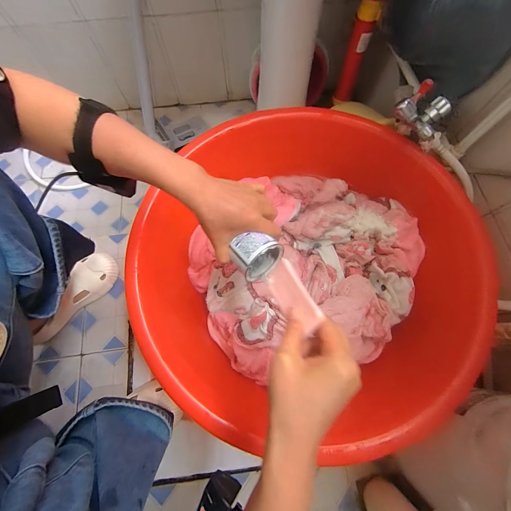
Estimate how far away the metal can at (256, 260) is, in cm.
36.4
